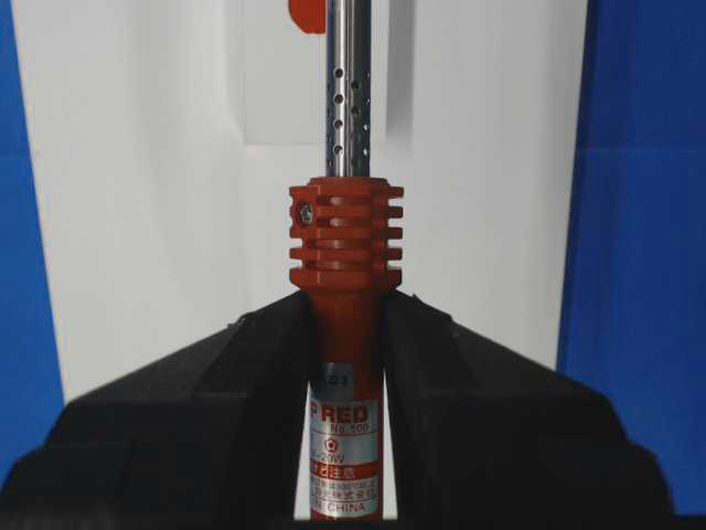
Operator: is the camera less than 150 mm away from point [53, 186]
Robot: No.
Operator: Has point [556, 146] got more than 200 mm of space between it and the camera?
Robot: Yes.
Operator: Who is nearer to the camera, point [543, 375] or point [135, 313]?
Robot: Point [543, 375].
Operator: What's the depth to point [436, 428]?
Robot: 77 mm.
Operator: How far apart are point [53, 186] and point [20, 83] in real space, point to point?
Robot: 42 mm.
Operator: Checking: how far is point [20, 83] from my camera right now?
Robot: 284 mm.
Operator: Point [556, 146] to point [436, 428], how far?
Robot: 257 mm.
